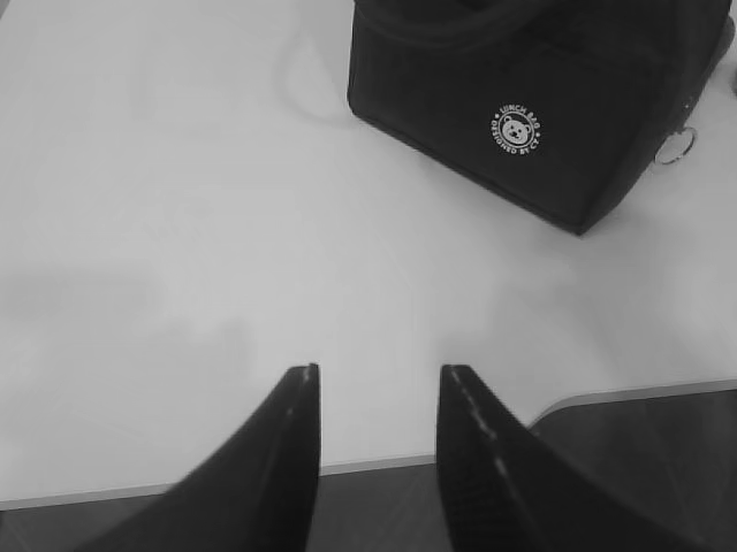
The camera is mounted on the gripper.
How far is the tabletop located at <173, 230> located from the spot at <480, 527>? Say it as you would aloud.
thirty-four centimetres
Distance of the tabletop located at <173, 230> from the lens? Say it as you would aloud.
thirty-eight centimetres
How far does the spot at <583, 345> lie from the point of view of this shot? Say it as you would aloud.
thirty-four centimetres
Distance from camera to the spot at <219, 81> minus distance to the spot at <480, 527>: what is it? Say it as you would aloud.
forty centimetres
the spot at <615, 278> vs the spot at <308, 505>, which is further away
the spot at <615, 278>
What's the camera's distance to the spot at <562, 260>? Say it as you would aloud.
thirty-eight centimetres
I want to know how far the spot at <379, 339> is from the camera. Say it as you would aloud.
thirty-four centimetres
